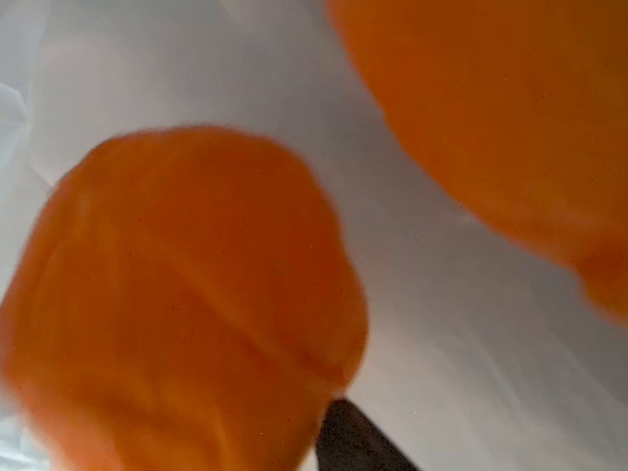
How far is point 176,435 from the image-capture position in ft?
0.315

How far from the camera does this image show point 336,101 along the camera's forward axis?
137 millimetres

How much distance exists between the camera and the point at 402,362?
0.156 metres

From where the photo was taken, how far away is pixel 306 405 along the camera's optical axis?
0.105 metres

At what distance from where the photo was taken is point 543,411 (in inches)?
5.50

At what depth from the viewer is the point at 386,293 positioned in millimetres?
150

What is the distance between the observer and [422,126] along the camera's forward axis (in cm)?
12.7

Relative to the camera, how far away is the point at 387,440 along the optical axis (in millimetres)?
95

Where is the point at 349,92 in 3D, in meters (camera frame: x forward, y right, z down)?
(0.133, 0.008, -0.032)

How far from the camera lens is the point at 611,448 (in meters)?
0.134

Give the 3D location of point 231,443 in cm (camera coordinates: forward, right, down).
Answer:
(9.8, -1.5, 3.3)

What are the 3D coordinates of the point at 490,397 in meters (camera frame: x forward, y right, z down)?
(0.146, 0.035, 0.032)
